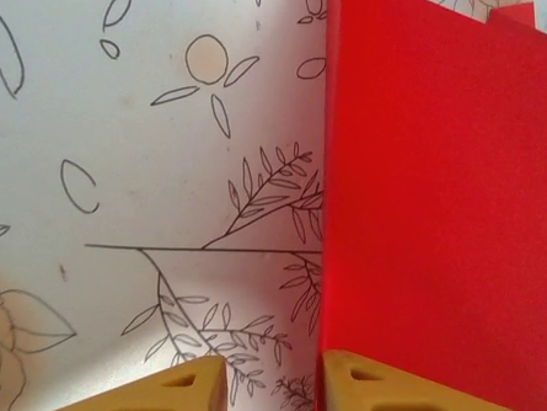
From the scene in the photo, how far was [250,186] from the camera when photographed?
0.11m

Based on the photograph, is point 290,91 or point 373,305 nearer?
point 290,91

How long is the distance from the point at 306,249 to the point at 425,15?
0.216 feet

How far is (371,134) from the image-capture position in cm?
12.1

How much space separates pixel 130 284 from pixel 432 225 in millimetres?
80

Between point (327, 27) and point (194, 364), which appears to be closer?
point (194, 364)

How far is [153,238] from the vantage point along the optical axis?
0.10 metres

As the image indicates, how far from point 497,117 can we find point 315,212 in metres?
0.06

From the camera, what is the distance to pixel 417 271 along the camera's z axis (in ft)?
0.43

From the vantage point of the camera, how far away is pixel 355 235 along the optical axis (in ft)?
0.41

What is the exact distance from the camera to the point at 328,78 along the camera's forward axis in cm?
11.0

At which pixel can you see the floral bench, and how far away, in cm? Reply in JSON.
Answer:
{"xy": [58, 147], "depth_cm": 8.2}

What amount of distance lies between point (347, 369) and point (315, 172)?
49 mm

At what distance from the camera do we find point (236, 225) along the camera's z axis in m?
0.11

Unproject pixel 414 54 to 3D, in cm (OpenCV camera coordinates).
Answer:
(3.5, -3.8, 12.1)

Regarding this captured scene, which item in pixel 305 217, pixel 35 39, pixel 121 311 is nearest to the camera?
pixel 35 39

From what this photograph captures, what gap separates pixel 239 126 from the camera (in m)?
0.10

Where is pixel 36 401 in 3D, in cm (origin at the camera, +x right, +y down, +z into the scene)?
(-4.6, 3.8, 9.2)
